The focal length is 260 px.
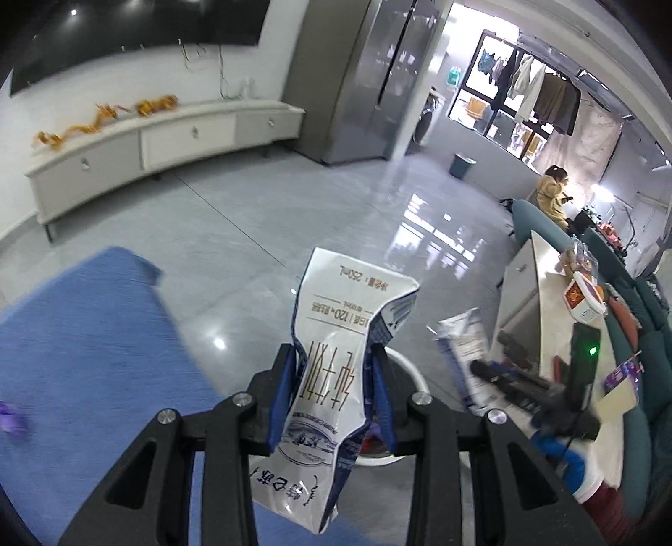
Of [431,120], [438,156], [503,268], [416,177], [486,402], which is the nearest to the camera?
[486,402]

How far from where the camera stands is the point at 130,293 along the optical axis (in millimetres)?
226

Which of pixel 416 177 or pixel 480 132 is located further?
pixel 480 132

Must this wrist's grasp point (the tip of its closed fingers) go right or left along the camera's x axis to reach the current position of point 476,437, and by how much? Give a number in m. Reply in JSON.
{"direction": "right", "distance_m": 0.044}

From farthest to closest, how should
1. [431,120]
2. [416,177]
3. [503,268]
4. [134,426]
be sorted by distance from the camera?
[431,120] → [416,177] → [503,268] → [134,426]

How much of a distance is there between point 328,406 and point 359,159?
2347 mm

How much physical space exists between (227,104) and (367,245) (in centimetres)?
123.3

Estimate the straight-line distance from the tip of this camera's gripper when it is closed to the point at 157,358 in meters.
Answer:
0.18

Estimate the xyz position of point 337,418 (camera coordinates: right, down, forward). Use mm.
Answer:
(2, 54, 93)

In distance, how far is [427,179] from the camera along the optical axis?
2.35 metres

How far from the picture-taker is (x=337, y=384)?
9.9cm

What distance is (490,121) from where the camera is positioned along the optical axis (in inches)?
105.38

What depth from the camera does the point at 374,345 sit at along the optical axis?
0.359 ft

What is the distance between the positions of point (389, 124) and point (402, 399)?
248.5 centimetres

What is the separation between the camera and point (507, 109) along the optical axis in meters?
2.39

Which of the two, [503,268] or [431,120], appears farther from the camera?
[431,120]

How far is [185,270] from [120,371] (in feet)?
2.48

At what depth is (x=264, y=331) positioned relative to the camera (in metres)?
0.77

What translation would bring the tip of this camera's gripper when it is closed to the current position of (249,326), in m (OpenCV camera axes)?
(-0.257, 0.100, 0.633)

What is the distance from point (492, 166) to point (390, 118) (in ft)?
6.38

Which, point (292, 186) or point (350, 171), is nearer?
point (292, 186)

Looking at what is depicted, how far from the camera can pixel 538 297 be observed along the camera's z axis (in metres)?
0.69

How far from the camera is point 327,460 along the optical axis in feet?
0.28

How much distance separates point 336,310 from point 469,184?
11.986 ft

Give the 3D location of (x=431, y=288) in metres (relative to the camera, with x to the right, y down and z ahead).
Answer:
(0.460, 0.026, 1.139)

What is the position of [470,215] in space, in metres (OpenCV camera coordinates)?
(1.258, -0.617, 2.054)

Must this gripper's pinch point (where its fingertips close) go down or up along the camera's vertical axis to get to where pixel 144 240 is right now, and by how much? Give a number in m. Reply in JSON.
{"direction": "up", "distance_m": 0.212}
